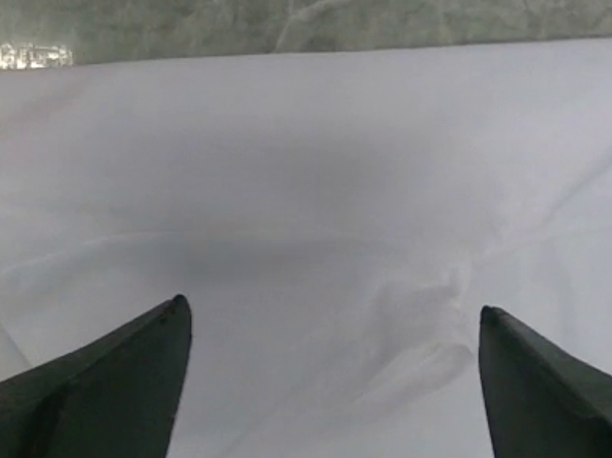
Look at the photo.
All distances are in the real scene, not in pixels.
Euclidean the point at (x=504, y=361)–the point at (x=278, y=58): 15.6 centimetres
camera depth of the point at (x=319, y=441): 26.7 centimetres
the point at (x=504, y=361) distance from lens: 12.0 centimetres
